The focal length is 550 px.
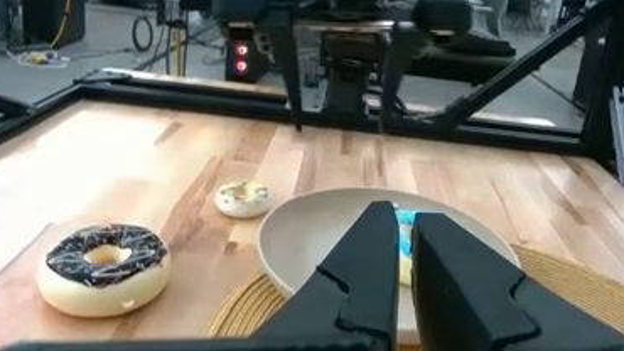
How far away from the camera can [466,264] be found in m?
0.079

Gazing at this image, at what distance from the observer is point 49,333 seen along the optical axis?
356mm

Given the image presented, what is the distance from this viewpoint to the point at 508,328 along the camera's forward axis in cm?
6.1

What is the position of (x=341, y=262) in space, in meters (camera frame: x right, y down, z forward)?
(0.004, 0.012, 0.078)

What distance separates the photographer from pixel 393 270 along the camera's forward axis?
0.256 feet

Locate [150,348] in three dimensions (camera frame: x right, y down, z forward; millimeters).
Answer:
(-10, 11, 36)

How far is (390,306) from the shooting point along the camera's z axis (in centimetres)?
6.8

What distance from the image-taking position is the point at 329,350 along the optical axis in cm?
3.6

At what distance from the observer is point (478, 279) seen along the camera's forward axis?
73 mm

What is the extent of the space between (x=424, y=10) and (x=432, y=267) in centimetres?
30.6

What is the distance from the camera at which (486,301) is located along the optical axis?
0.067 m

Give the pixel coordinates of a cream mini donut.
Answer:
[242,196]
